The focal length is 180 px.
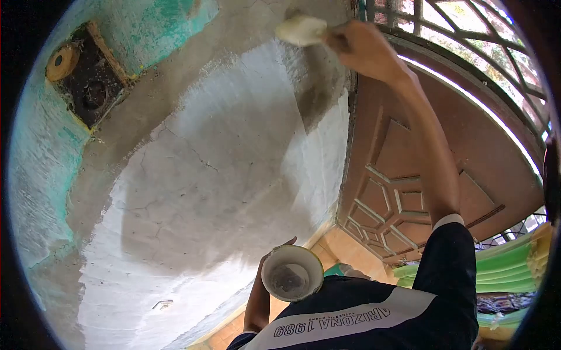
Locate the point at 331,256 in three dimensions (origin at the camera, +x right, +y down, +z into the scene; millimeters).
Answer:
(520, 830, 1787)

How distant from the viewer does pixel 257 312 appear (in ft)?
1.353

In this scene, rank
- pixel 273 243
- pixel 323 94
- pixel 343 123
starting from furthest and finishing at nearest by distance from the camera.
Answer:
pixel 273 243 > pixel 343 123 > pixel 323 94

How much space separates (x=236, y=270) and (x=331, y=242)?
4.663ft

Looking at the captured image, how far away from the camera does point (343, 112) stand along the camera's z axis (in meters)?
0.619

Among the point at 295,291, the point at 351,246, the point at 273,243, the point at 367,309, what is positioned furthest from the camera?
the point at 351,246

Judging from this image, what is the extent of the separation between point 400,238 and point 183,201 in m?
1.333

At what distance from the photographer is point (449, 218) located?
197 mm

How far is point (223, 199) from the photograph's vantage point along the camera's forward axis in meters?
0.423

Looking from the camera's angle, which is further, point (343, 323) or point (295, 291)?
point (295, 291)

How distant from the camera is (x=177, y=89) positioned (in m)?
0.207

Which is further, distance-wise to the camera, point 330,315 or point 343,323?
point 330,315

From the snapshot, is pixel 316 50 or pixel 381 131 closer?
pixel 316 50

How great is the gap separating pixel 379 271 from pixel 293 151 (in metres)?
1.902

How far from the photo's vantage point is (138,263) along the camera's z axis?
292 mm

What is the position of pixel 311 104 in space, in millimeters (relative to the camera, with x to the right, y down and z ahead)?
(79, -213, 467)

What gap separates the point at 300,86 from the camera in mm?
390

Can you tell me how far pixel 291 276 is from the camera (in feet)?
1.903

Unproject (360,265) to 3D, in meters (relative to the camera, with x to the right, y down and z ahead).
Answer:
(0.865, 0.965, 1.743)

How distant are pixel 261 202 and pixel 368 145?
0.498 m

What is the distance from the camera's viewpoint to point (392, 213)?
36.52 inches

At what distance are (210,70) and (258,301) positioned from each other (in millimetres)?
572

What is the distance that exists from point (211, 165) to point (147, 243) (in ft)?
0.775
